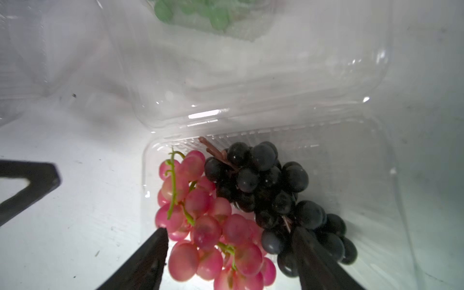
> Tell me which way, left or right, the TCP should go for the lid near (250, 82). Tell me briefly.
Hmm, right.
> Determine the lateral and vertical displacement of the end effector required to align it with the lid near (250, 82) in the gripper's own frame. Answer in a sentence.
Move 2.0 cm to the right and 6.4 cm up.
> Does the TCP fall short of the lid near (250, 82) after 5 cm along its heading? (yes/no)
Yes
